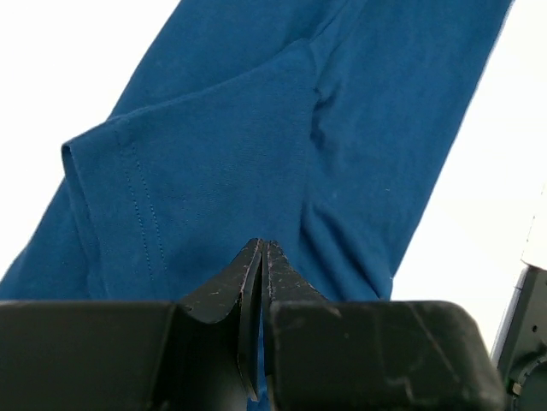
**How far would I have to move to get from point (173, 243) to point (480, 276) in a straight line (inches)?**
9.3 in.

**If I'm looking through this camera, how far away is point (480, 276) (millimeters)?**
261 mm.

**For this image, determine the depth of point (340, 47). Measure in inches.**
8.2 in.

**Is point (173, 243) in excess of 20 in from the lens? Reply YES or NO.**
NO.

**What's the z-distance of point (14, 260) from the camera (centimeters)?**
15.8 cm.

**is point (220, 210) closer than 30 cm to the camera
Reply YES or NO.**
YES.

